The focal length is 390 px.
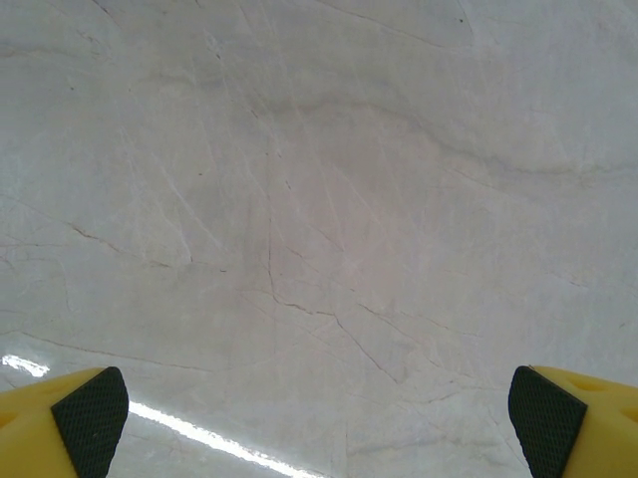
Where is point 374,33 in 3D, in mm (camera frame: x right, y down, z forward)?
(33, -113, 211)

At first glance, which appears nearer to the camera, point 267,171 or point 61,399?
point 61,399

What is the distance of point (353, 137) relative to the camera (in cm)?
21.3

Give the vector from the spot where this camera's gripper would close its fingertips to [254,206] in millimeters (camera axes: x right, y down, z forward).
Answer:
(-31, -53, 109)

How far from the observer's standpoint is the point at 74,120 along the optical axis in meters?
0.18

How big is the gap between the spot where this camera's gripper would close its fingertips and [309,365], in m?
0.13

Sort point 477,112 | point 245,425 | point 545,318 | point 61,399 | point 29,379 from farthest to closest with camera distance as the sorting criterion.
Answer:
point 545,318 > point 477,112 > point 245,425 > point 29,379 > point 61,399

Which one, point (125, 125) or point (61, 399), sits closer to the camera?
point (61, 399)

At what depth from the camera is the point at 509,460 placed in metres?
0.26

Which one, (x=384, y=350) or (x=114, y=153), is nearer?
(x=114, y=153)

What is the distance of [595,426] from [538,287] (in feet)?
0.71

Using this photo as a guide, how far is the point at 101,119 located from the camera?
179 millimetres

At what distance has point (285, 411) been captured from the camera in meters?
0.22

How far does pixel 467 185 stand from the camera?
0.770ft

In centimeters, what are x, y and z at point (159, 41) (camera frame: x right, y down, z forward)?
(-7.3, -9.4, 18.3)

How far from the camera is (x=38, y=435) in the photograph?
0.214 feet

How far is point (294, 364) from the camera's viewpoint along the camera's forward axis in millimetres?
215

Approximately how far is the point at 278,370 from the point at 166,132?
13.6 centimetres

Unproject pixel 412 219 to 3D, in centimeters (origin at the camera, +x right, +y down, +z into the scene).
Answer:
(5.7, -1.2, 22.7)

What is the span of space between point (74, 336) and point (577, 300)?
0.31 meters

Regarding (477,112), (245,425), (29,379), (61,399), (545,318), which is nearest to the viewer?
(61,399)

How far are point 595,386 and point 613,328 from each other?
0.26 meters

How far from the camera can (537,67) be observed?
0.24m

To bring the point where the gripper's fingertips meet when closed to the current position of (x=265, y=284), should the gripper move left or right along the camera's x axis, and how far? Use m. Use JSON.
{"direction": "left", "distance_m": 0.026}

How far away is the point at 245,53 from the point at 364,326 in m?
0.16

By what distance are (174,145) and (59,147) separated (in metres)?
0.05

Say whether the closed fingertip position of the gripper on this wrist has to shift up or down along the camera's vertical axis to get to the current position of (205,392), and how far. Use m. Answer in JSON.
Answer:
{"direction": "down", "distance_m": 0.044}
